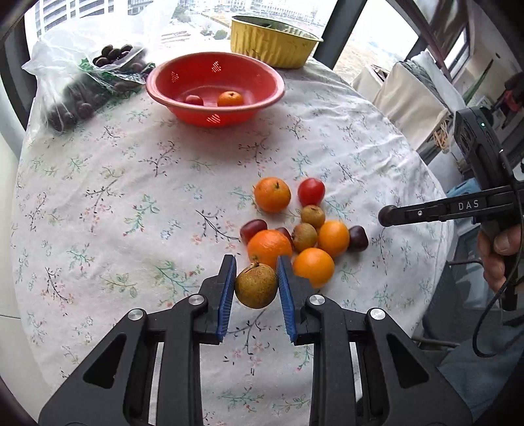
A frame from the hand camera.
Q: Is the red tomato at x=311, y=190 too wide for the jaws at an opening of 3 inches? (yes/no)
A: no
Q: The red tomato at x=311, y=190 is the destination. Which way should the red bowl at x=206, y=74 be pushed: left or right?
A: right
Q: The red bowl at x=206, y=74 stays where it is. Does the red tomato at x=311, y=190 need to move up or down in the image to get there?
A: up
